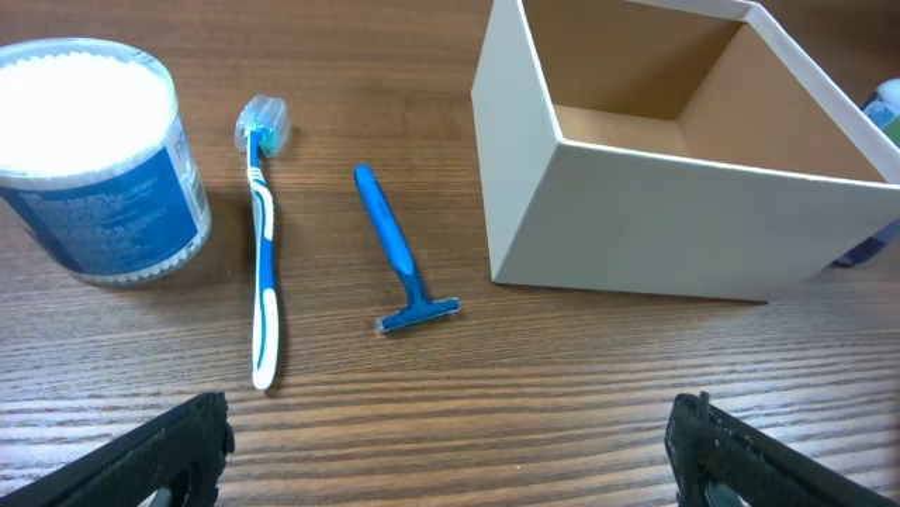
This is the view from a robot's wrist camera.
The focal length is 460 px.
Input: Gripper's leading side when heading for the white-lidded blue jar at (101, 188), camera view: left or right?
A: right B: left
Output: B
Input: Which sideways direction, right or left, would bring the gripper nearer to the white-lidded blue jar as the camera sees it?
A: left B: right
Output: A
